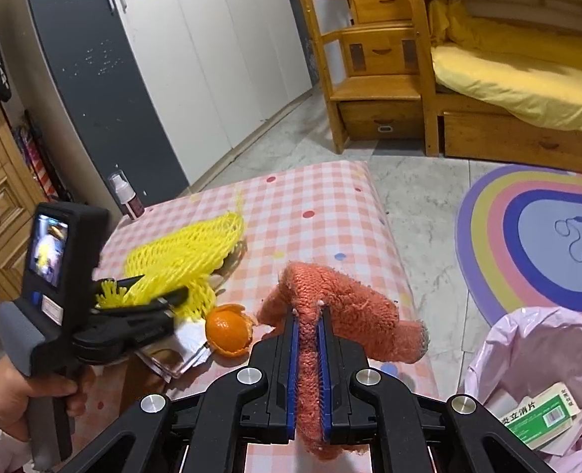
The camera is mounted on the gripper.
- camera-to-point at [201, 119] distance (cm): 145
- range to the point at [302, 193] (cm): 43
- depth at the pink bag @ [549, 351] (cm): 33
- which nearer the point at [104, 258] or the point at [528, 209]: point at [104, 258]
- the point at [477, 135] depth (from camera) (cm): 103
- the point at [404, 88] depth from viewpoint (cm): 118
- depth to the point at [161, 181] (cm): 130
- estimated 3D distance, the point at [302, 193] to the pink bag @ [549, 351] (cm): 46
